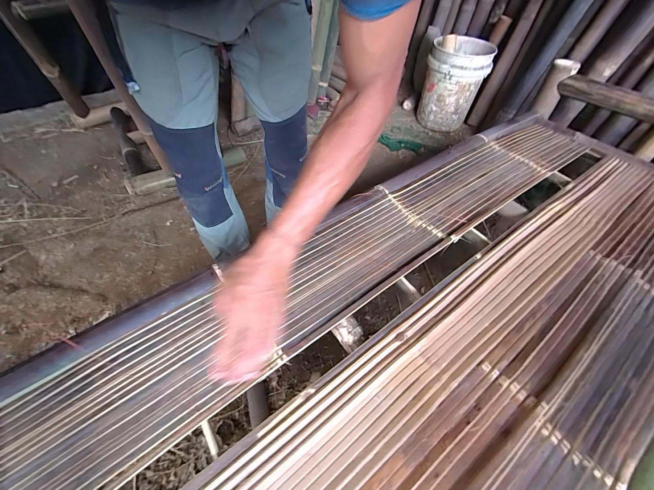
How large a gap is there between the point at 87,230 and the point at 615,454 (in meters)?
1.494

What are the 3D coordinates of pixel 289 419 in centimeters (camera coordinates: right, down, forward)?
(-5.3, 24.8, 39.1)

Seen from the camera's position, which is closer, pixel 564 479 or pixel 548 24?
pixel 564 479

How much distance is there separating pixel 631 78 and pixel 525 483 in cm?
128.3

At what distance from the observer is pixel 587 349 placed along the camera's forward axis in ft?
1.457

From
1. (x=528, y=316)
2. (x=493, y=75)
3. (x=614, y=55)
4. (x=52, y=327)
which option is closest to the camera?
(x=528, y=316)

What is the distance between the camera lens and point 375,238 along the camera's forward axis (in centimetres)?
60.2

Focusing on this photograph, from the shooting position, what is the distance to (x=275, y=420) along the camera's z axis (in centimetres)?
39.0

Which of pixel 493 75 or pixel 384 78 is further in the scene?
pixel 493 75

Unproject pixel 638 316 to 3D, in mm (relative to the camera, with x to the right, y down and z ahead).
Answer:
(571, 130, 504)

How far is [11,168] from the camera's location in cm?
120.8

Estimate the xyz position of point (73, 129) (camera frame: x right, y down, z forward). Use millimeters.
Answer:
(-1239, -566, 1347)

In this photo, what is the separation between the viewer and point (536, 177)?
759mm

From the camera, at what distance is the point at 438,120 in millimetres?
1449

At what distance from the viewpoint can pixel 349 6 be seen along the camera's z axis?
227mm

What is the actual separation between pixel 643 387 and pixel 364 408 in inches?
17.17

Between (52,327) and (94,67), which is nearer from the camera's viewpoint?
(52,327)

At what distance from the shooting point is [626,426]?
39.5 centimetres

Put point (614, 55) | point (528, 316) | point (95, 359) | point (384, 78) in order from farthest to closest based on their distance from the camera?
1. point (614, 55)
2. point (528, 316)
3. point (95, 359)
4. point (384, 78)

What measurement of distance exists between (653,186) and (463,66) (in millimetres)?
874

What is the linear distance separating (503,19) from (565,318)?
1.539 m

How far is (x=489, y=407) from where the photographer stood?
399mm

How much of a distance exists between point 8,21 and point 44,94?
52.3 cm
